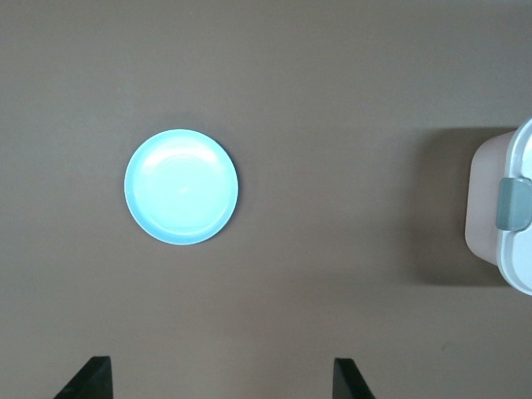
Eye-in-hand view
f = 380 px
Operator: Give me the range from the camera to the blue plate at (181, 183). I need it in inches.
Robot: 24.3
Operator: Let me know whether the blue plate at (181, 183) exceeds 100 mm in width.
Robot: yes
